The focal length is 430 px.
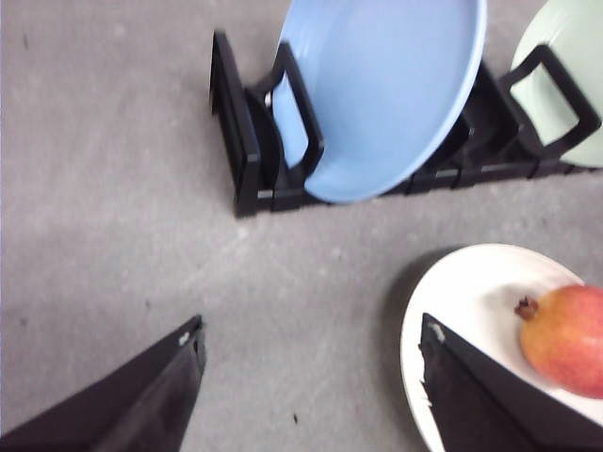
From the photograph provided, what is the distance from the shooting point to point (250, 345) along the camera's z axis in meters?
0.299

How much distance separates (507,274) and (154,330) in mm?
282

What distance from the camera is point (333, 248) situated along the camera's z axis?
13.83 inches

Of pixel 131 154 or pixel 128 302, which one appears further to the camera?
pixel 131 154

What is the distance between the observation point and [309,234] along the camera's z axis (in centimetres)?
35.2

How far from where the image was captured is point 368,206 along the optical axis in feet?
1.248

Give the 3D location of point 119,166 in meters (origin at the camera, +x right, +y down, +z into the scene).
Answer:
(-0.153, -0.047, 0.337)

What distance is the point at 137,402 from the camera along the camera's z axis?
0.273ft

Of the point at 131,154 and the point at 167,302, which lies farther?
the point at 131,154

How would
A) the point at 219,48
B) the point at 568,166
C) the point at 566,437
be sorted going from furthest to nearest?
the point at 568,166 → the point at 219,48 → the point at 566,437

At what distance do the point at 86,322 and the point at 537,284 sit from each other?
1.151 feet

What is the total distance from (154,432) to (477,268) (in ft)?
1.027

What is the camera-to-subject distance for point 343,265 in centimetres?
34.6

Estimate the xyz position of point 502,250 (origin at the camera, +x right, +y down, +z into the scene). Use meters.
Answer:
(0.158, 0.021, 0.360)

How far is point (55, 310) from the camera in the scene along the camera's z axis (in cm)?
27.8

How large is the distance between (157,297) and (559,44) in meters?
0.457

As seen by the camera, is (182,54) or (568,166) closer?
(182,54)

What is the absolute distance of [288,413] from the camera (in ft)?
0.932

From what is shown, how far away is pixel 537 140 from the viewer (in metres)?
0.433

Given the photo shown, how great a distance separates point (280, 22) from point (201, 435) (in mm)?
405

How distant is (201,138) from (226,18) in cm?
16.2

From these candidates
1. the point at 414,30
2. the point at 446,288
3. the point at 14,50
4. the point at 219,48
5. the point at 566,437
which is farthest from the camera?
the point at 14,50

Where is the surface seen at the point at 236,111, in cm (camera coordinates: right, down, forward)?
(-5.3, -7.8, 29.2)
